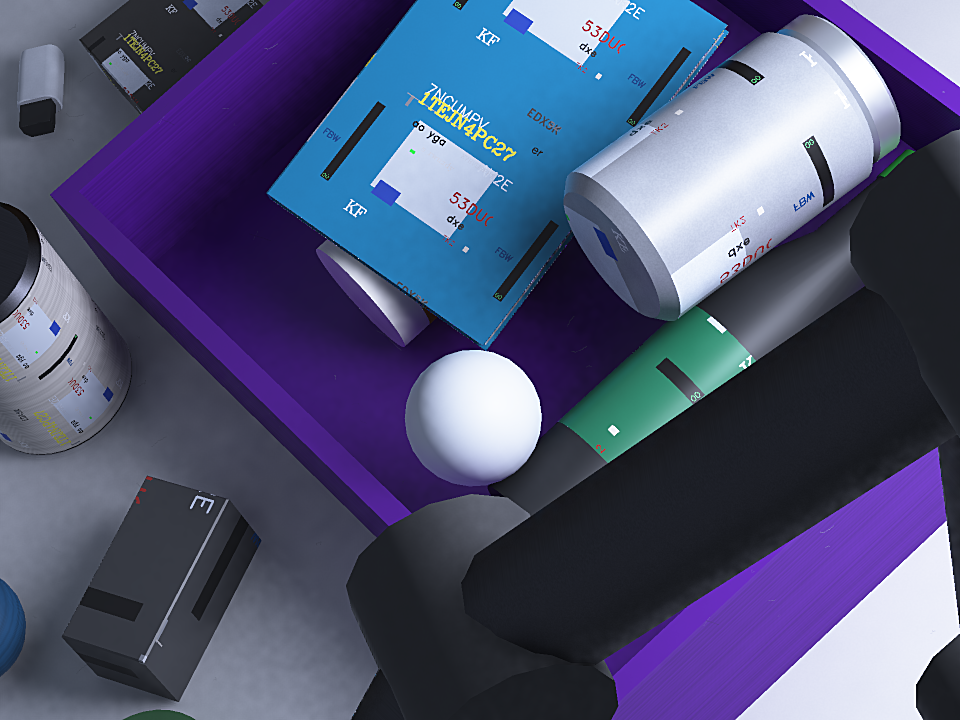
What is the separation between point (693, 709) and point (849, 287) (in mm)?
198

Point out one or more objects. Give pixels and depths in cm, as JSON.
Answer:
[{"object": "ball", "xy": [473, 418], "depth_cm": 141.5}, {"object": "box", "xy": [162, 588], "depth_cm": 149.7}]

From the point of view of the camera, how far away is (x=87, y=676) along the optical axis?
60.47 inches

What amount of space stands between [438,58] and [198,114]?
0.13 m

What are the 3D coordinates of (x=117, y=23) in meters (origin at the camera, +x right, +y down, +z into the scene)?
(-0.177, -0.164, 1.696)

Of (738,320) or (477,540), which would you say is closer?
(477,540)

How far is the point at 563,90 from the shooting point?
152.5 cm

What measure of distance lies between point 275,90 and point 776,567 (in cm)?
39.1

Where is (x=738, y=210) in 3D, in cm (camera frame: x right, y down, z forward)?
(10.6, -6.1, 141.9)

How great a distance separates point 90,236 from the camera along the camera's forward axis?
5.169 feet

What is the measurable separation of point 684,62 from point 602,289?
109mm

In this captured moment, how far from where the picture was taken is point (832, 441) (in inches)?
39.46

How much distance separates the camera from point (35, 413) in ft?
5.16

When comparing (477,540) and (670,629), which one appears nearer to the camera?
(477,540)

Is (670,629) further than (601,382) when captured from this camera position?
No

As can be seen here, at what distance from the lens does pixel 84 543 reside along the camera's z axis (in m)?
1.57

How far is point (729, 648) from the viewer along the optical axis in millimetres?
1386

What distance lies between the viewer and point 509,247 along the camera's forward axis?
1.51m
